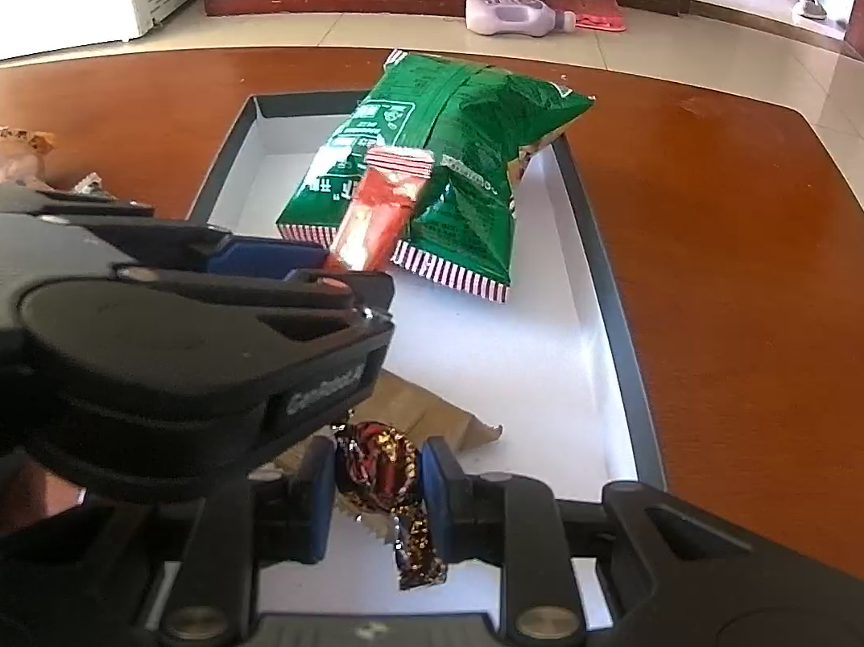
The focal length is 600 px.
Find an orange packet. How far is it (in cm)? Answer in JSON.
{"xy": [380, 208], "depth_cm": 21.1}
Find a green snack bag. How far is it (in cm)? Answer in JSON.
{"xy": [478, 117], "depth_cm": 23.7}
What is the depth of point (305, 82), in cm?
42.3
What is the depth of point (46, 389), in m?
0.074
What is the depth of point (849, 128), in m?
1.281
